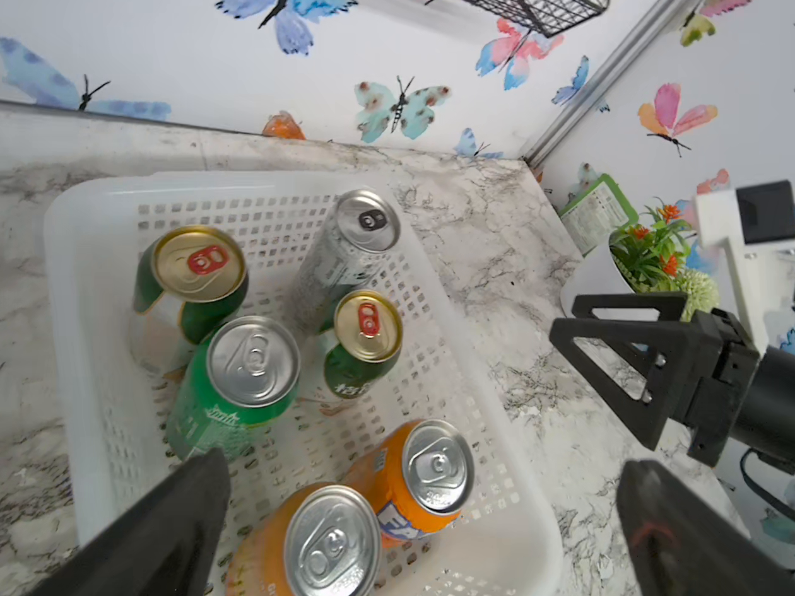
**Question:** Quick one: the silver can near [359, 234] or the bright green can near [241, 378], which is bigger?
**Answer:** The silver can.

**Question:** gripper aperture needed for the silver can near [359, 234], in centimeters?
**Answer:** Around 5.1 cm.

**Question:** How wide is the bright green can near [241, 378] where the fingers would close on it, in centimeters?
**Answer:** Around 5.5 cm.

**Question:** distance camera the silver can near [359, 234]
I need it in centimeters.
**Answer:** Around 31.0 cm.

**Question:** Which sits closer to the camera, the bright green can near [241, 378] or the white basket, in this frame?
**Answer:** The bright green can.

